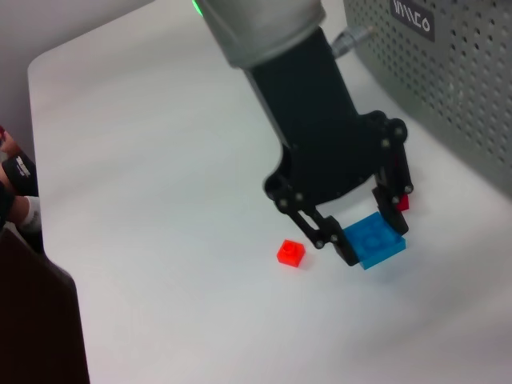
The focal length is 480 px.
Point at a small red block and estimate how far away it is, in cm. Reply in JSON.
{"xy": [290, 254], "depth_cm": 35.5}
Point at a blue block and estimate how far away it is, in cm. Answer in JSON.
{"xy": [374, 240], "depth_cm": 32.6}
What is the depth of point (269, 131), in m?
0.464
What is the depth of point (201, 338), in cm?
34.4
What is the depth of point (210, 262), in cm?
38.5
